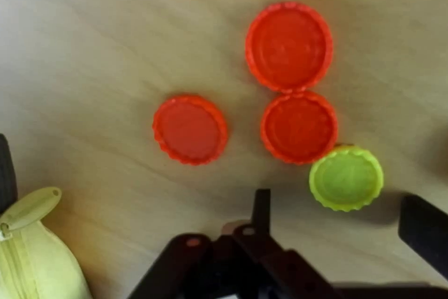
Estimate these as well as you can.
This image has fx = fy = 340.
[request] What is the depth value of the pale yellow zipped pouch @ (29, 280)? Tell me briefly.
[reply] Looks like 169 millimeters.
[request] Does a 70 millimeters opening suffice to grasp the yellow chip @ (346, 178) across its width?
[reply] yes
